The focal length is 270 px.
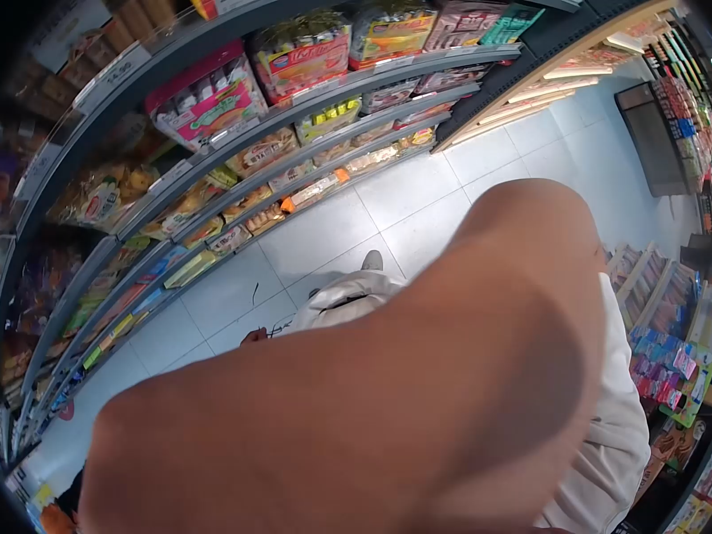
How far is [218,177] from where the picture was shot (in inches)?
23.87

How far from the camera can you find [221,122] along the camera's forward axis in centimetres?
39.2

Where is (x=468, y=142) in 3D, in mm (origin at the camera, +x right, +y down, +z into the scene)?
(716, -822, 1544)

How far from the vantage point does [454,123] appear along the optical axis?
113.6 cm

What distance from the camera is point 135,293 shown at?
0.906 m

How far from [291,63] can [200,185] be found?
372 mm

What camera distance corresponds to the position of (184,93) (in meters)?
0.293

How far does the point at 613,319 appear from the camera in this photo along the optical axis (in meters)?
0.134

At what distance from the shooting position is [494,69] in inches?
27.55

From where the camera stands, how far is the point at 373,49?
413mm

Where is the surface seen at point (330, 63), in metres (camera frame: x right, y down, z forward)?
(-0.051, -0.371, 0.395)

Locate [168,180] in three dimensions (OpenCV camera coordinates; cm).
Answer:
(-37.5, -17.7, 43.5)

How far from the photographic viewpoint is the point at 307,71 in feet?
1.334
